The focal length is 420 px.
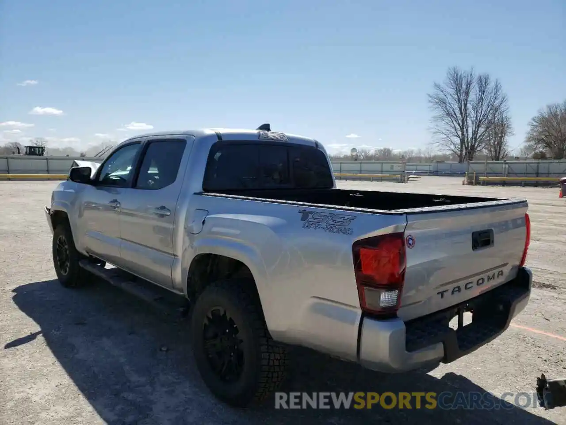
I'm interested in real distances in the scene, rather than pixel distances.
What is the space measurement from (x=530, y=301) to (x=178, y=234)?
446cm

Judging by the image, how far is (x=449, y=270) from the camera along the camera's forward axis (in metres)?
2.50

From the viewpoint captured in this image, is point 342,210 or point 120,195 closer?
point 342,210

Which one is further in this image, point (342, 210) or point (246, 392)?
point (246, 392)

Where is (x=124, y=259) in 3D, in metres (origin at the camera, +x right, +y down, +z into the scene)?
(-1.61, 0.48, 4.28)

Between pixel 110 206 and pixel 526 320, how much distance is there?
471cm

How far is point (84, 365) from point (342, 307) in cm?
247

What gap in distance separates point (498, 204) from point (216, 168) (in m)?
2.24

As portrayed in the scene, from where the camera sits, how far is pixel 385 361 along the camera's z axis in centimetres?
214

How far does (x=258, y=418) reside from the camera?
285 cm

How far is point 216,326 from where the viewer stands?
308cm

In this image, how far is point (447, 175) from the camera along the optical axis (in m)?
51.9

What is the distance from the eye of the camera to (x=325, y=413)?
2.94 m

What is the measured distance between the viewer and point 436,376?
347 cm

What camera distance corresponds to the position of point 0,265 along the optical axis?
6.89 metres

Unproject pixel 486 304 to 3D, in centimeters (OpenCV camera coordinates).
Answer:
(145, 66, 300)

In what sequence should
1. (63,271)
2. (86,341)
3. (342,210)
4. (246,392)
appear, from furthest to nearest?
(63,271) > (86,341) > (246,392) > (342,210)

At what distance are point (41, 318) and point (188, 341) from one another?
181 cm

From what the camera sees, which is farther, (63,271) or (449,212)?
(63,271)

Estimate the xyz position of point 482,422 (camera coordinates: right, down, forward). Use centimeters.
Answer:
(135, 142, 283)

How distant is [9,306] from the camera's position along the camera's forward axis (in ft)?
16.3

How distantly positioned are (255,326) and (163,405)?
947 mm

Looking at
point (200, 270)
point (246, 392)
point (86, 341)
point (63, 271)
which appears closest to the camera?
point (246, 392)
